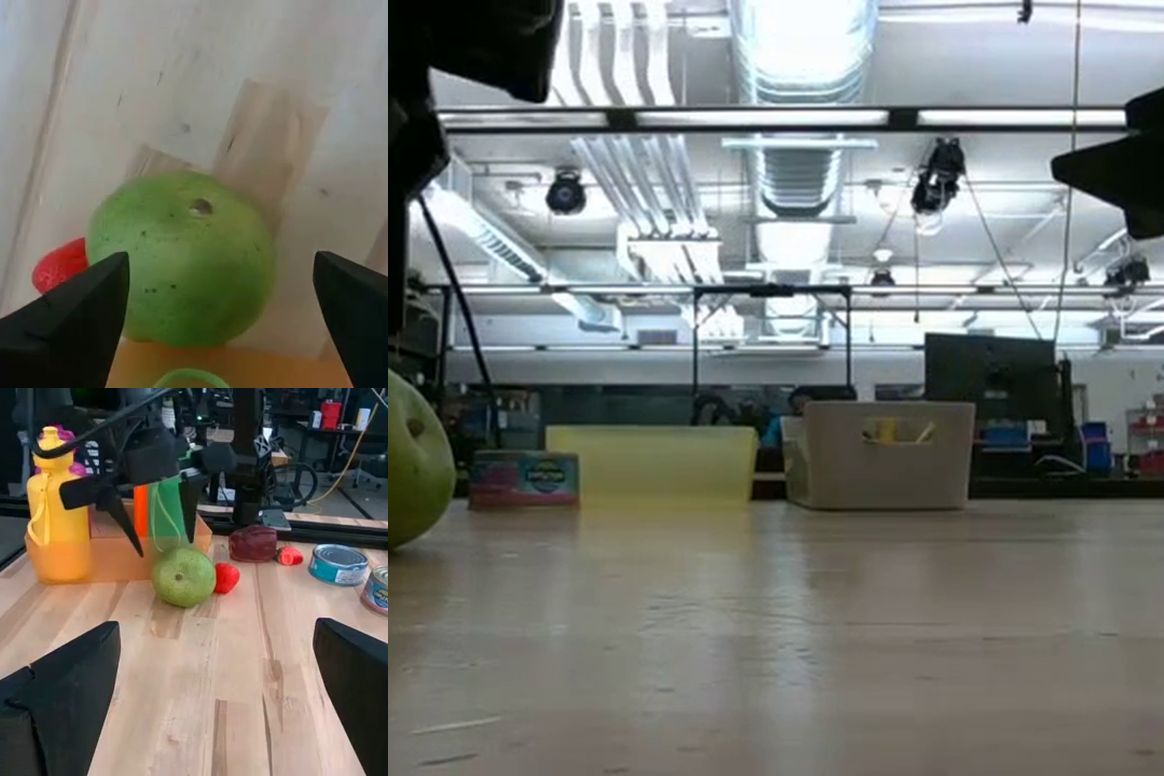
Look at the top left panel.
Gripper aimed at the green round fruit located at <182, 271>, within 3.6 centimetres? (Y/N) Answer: Y
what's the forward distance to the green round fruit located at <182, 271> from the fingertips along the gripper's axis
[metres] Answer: 0.010 metres
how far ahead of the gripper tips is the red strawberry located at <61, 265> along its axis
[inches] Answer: 2.5 inches
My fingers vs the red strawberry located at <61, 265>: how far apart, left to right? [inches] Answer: Left 3.0 inches
